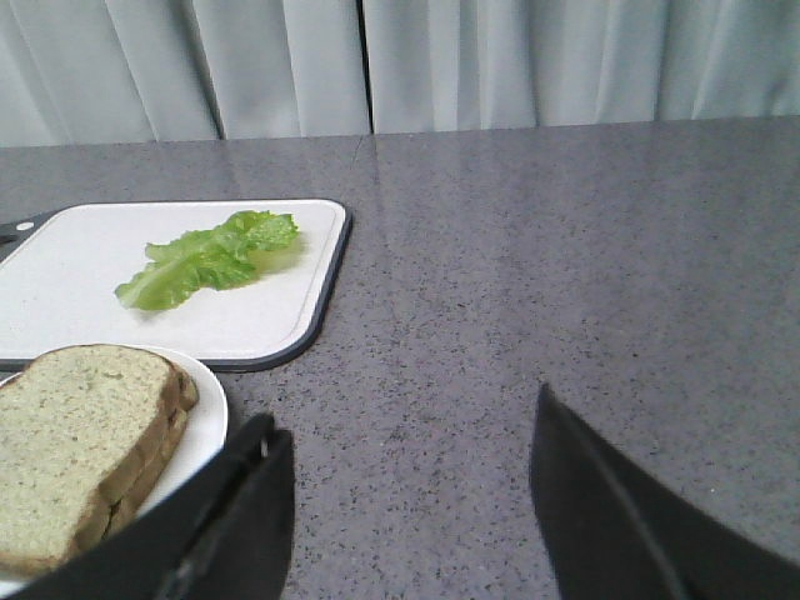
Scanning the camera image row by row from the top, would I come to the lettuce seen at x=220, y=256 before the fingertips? yes
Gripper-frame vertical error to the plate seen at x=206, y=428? 13.7 cm down
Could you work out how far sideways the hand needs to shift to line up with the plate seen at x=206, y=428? 11.7 cm left
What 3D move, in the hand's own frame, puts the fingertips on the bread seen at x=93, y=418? 16.9 cm left, 11.4 cm down, 19.1 cm forward
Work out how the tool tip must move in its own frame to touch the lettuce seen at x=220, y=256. 14.9 cm left, 8.3 cm down, 37.9 cm forward
